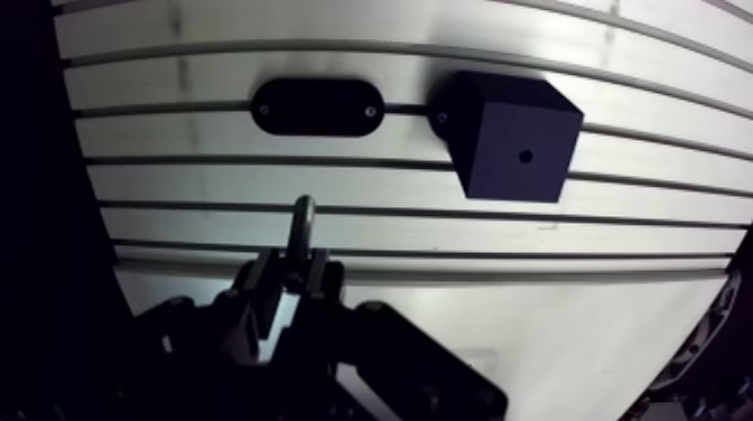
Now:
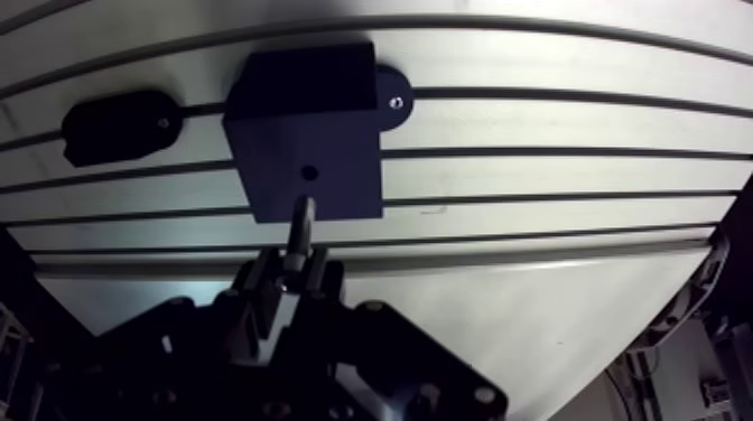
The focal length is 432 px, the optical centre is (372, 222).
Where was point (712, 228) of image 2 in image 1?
[728, 260]
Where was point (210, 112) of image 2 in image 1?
[410, 112]
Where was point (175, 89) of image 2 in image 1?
[381, 85]
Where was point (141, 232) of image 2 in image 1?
[276, 227]
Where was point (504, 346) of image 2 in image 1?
[560, 373]
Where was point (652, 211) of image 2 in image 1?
[690, 239]
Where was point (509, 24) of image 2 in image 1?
[624, 82]
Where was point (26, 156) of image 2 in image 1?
[179, 123]
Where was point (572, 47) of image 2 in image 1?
[657, 102]
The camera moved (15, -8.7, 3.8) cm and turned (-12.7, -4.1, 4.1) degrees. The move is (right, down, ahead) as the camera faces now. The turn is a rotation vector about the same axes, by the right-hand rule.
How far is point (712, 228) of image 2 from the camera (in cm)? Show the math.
In image 1: (728, 260)
Lens distortion: too large to triangulate
Depth by eye ≈ 37.2 cm
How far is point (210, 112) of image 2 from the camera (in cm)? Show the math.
In image 1: (410, 112)
Lens distortion: too large to triangulate
Depth by eye ≈ 26.9 cm
